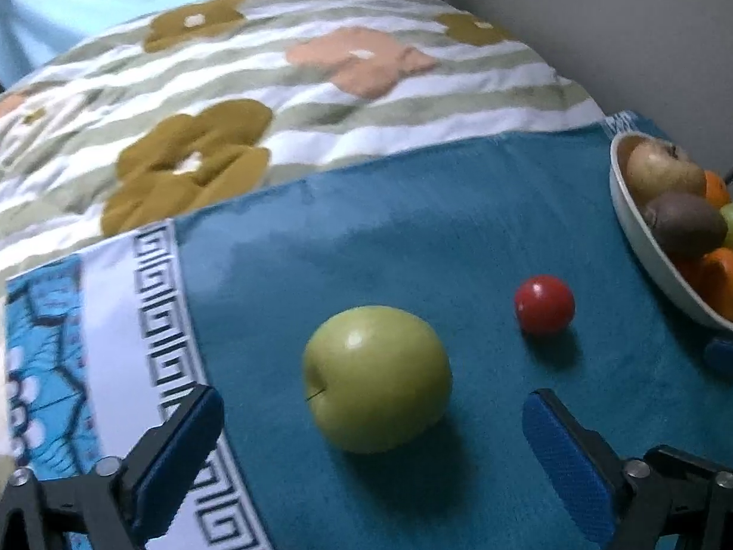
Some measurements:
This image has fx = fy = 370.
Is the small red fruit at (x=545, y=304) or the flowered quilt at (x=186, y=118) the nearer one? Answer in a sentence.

When the small red fruit at (x=545, y=304) and the flowered quilt at (x=186, y=118) are compared by distance to the camera, the closer is the small red fruit.

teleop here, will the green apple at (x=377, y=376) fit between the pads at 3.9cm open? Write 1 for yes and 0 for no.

0

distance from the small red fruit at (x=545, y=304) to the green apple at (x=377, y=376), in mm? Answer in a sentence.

The small red fruit at (x=545, y=304) and the green apple at (x=377, y=376) are 97mm apart.

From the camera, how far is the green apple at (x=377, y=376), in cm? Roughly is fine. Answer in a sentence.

Relative to the camera, the green apple at (x=377, y=376) sits at a depth of 11cm.

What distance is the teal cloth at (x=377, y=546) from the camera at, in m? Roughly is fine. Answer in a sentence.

Along the camera's viewing axis, the teal cloth at (x=377, y=546) is 0.12m out.

